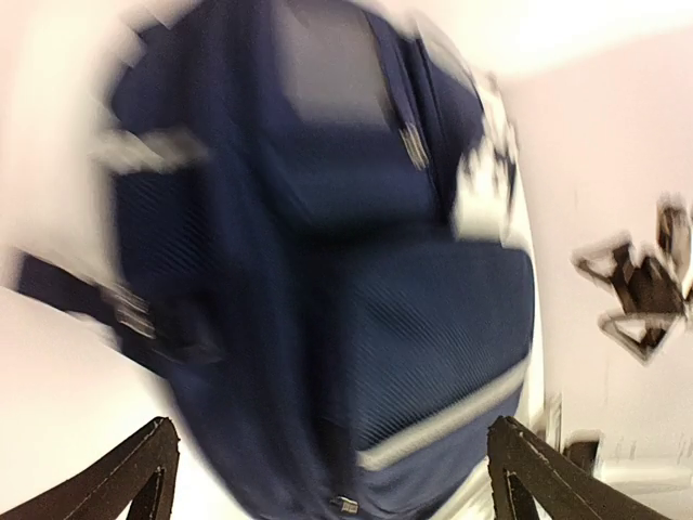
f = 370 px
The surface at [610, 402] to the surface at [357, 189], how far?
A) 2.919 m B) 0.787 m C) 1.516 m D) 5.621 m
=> B
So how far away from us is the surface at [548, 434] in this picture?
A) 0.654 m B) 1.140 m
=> A
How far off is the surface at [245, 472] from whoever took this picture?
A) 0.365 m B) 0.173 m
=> B
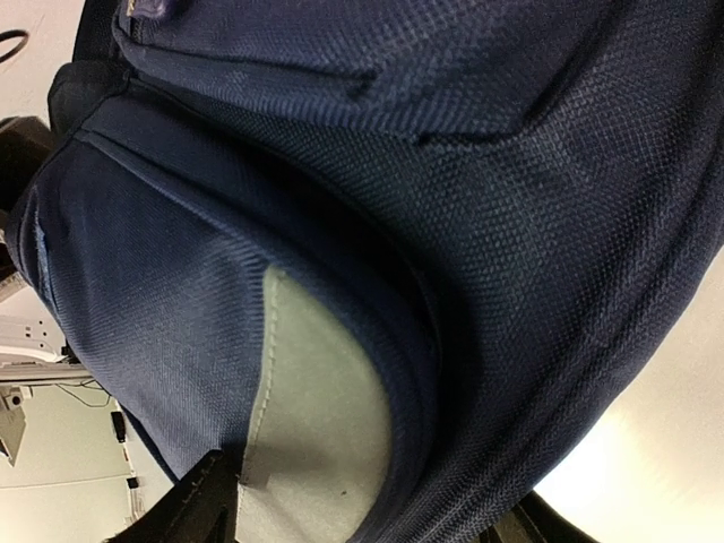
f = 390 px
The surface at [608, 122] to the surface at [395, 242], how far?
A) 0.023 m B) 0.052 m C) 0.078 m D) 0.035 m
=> B
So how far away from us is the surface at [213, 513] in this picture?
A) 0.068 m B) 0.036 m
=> A
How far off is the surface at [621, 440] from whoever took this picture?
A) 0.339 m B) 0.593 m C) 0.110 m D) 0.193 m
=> C
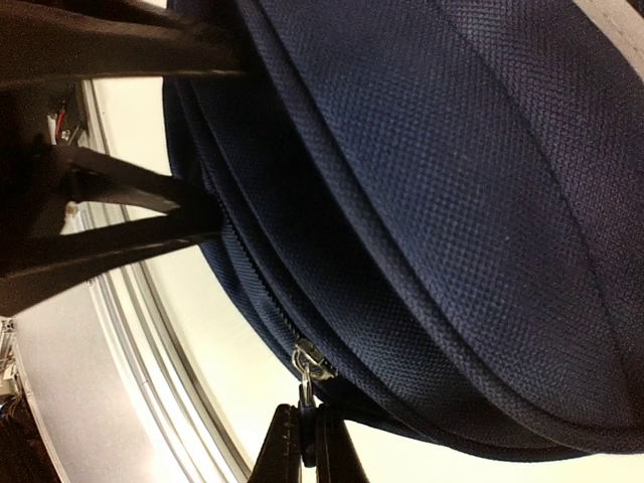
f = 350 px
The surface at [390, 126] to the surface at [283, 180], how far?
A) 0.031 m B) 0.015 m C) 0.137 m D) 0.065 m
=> A
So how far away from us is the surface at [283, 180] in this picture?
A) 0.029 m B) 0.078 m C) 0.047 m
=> B
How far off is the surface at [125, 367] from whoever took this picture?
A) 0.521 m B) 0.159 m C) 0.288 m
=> C
